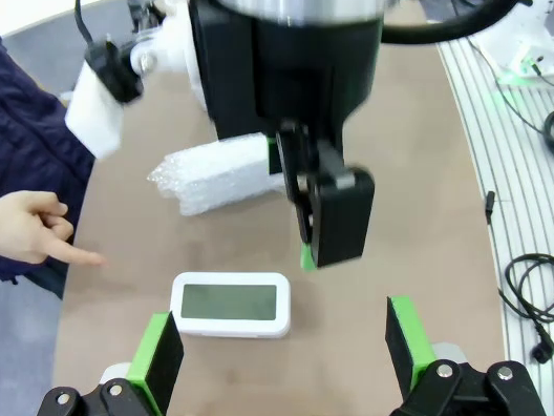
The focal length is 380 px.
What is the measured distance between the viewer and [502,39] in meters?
0.724

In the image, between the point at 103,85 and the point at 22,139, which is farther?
the point at 22,139

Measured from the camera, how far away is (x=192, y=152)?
1.545 feet

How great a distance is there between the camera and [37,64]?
2158 millimetres

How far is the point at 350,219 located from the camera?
0.183 m

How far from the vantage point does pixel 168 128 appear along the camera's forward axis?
591mm

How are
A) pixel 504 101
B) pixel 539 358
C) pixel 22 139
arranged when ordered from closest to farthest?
pixel 539 358 → pixel 22 139 → pixel 504 101

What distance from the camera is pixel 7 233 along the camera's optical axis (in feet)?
1.076

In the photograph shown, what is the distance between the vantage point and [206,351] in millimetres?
436

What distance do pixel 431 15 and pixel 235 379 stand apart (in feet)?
7.593

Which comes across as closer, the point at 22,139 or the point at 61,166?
the point at 22,139

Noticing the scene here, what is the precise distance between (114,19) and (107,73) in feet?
8.650

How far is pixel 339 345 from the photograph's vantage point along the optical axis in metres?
0.426

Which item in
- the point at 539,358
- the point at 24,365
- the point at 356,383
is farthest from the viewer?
the point at 24,365

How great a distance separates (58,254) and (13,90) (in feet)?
1.101

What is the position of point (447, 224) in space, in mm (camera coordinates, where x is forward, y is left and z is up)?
(480, -230, -22)

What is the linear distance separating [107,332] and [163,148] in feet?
0.946

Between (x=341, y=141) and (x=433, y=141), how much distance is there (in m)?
0.404

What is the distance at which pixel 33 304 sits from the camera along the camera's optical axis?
4.873ft

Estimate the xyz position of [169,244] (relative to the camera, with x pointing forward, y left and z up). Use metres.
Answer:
(0.502, 0.146, -0.049)

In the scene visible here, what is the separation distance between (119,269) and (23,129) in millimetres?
301

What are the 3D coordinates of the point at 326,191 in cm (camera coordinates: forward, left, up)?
(17.1, -2.3, 0.7)

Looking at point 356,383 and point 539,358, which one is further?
point 539,358
